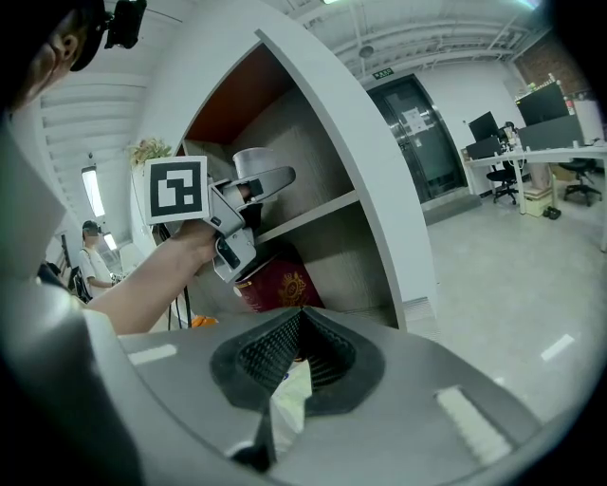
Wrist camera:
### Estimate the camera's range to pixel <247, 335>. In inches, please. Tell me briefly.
About 2.5 inches from the camera.

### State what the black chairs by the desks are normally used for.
They are normally used for sitting on while working at a desk.

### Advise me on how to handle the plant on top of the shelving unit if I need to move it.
Support it from its base and keep it upright so the leaves aren't crushed.

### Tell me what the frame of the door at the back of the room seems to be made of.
It seems to be made of dark metal.

